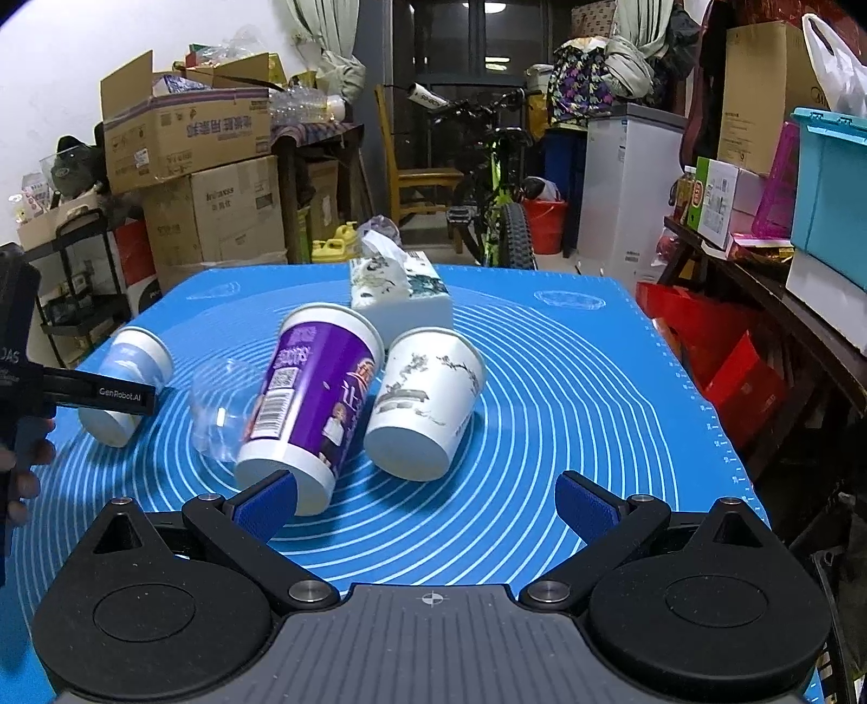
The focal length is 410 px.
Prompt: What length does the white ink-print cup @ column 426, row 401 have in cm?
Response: 9.7

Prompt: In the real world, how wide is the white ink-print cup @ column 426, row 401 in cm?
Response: 5.6

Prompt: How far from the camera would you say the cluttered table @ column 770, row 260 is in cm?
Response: 59.5

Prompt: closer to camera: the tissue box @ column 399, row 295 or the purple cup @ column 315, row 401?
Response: purple cup

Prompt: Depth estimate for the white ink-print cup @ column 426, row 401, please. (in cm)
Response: 22.0

